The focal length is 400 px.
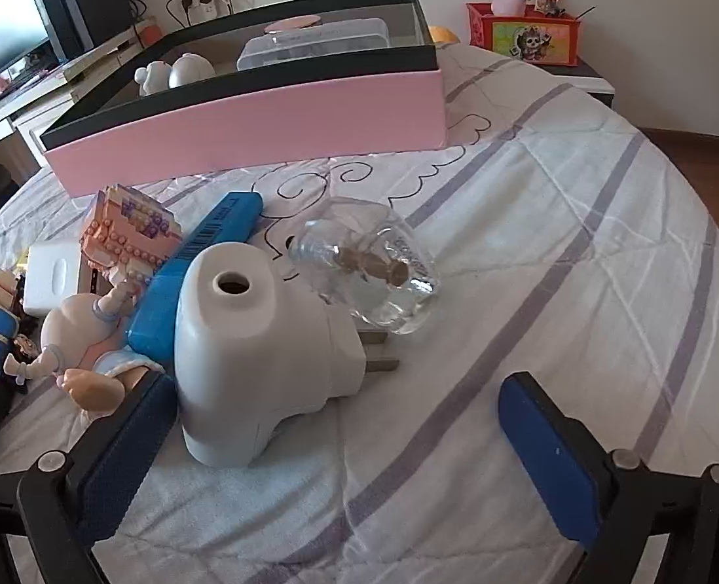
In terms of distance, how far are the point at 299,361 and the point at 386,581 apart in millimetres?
65

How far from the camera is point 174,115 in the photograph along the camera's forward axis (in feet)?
0.662

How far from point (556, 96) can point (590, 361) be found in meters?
0.205

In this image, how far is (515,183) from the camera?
179 mm

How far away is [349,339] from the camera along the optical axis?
118 millimetres

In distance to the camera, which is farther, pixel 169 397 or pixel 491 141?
pixel 491 141

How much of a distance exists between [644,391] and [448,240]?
97mm

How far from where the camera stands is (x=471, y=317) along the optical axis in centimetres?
13.7

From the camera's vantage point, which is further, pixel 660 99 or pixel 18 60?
pixel 660 99

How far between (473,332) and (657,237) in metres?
0.102

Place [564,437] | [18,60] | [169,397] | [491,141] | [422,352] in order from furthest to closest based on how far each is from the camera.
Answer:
[18,60], [491,141], [422,352], [169,397], [564,437]

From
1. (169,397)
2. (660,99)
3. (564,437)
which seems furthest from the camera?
(660,99)

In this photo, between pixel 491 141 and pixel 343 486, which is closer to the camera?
pixel 343 486

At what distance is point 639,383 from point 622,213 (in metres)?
0.086

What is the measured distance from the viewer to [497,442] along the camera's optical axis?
0.107 metres

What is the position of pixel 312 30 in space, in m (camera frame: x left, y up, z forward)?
(0.026, 0.153, 0.200)

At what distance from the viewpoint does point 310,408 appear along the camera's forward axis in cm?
11.3

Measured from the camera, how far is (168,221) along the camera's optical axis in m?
0.173

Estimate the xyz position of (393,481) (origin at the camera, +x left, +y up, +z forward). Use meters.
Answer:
(-0.010, -0.054, 0.106)

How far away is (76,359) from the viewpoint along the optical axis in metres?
0.118

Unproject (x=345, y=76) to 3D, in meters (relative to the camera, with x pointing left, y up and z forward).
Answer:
(0.006, 0.108, 0.184)

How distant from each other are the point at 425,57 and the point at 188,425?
0.188 metres

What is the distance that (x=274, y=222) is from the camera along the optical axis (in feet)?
0.618
